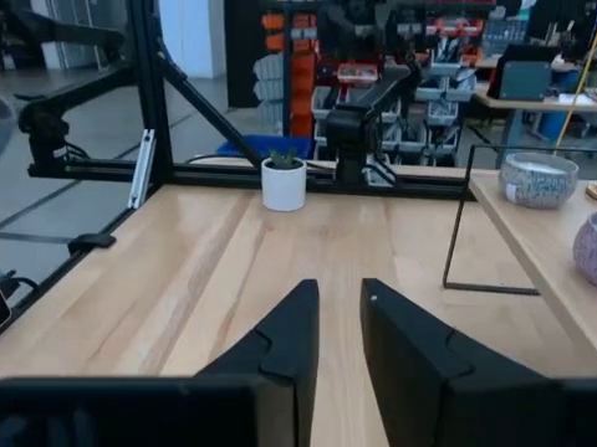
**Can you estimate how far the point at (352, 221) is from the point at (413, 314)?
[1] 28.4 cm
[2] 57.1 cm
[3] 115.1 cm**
2

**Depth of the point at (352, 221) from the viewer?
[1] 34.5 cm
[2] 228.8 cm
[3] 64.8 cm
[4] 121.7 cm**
3

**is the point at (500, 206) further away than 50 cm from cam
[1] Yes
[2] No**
2

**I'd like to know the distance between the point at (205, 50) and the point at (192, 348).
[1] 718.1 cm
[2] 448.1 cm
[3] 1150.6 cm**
2

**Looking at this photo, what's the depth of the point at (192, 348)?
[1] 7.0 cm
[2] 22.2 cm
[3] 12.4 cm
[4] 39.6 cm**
4

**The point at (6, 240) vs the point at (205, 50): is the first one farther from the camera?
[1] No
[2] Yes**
1

